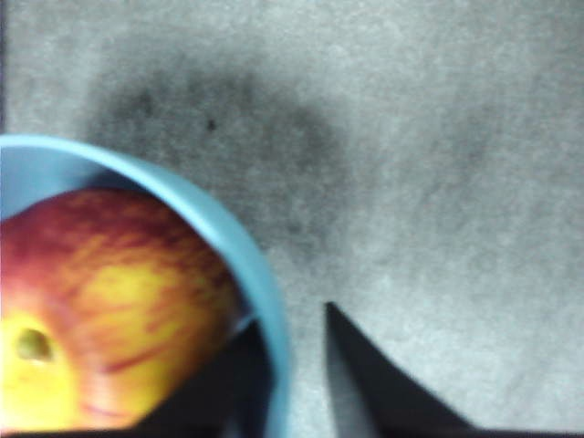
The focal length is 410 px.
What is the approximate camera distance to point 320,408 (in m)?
0.15

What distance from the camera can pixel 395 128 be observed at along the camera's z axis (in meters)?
0.13

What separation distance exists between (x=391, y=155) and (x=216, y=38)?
6.8 cm

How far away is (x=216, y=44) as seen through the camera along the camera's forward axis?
0.444 feet

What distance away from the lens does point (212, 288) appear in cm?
10.8

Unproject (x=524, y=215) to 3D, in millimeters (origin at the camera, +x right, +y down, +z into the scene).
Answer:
(68, -1, 125)

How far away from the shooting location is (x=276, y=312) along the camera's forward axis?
98mm

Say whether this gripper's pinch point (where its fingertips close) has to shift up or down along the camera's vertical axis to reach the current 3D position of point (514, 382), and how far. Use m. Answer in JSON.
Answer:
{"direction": "down", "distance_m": 0.024}

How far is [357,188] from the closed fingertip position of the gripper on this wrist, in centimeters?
4.4

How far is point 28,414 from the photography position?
97 mm

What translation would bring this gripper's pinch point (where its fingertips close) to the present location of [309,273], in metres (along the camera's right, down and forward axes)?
(0.003, -0.010, 0.020)

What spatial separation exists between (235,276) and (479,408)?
3.69 inches

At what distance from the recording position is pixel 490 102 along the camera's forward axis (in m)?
0.12

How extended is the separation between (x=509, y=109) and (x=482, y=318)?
65 mm

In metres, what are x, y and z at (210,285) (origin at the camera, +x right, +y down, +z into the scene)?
(-0.023, 0.018, 0.108)

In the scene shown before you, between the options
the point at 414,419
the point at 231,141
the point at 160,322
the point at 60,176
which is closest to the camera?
the point at 414,419

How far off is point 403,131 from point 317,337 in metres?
0.08

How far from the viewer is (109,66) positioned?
144mm

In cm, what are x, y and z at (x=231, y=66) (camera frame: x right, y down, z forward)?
(-2.2, -5.0, 13.5)

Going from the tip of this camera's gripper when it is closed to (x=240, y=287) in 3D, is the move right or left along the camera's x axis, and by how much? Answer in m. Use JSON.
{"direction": "left", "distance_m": 0.018}

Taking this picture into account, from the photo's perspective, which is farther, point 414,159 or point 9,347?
point 414,159

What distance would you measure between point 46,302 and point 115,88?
87mm

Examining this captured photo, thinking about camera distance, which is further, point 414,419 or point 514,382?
point 514,382

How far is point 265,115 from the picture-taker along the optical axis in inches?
5.35

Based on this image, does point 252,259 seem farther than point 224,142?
No

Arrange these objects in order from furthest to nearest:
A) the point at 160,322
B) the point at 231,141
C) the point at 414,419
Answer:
1. the point at 231,141
2. the point at 160,322
3. the point at 414,419

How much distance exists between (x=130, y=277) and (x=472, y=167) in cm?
10.0
